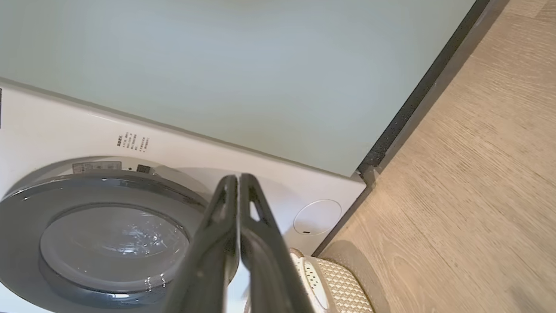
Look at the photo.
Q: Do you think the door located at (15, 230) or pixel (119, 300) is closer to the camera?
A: door located at (15, 230)
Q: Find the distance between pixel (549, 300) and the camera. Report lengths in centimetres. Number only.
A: 37.7
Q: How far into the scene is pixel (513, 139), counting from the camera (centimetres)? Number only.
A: 45.9
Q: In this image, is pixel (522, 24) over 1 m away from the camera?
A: No.
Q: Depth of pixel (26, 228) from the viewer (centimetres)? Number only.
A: 45.8
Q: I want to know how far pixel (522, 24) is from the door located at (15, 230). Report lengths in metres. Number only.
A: 0.910
